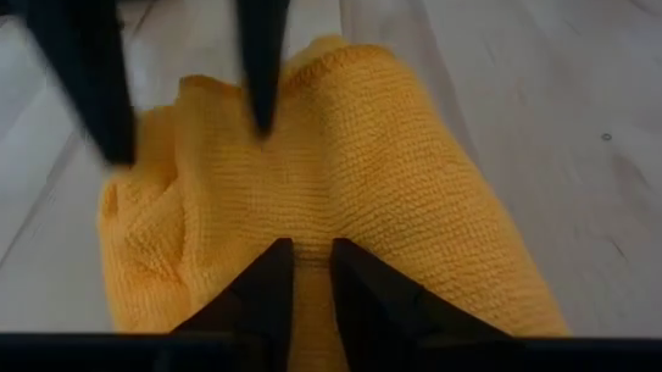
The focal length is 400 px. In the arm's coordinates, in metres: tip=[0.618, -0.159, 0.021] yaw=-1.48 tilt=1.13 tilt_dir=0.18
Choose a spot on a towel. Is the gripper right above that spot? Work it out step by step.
Towel: at (360, 175)
Where the gripper would land: (319, 261)
Error right in the picture ≈ 0.014 m
Error up in the picture ≈ 0.017 m
Picture right, in the arm's axes = (cos(yaw), sin(yaw)) = (cos(-1.48), sin(-1.48)) = (0.091, -0.996)
Picture up, in the arm's axes = (-sin(yaw), cos(yaw)) = (0.996, 0.091)
Move = error right × picture right + error up × picture up = 0.014 × (0.091, -0.996) + 0.017 × (0.996, 0.091) = (0.018, -0.012) m
New position = tip + move = (0.618, -0.159) + (0.018, -0.012) = (0.636, -0.171) m
Length of the move = √(0.018² + (-0.012)²) = 0.022 m
Lined up (within 0.02 m)? 0.022 ≥ 0.02, so no
